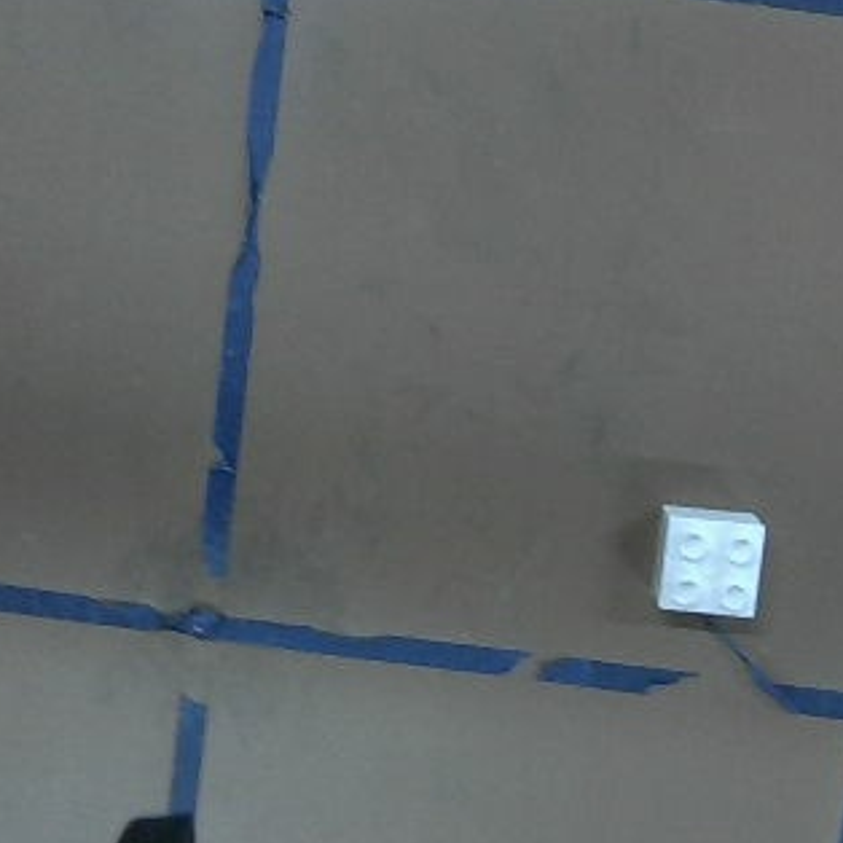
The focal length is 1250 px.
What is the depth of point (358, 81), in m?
0.415
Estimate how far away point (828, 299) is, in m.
0.420
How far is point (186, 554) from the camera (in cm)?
43.7
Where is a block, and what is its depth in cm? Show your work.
Position in the image: (707, 546)
Endpoints: (704, 614), (715, 510)
Apparent span = √((715 - 704)² + (614 - 510)²) = 105 px
Physical span ≈ 3.5 cm
Depth = focal length × physical span / apparent span = 1250 × 3.5 / 105 = 41.7 cm
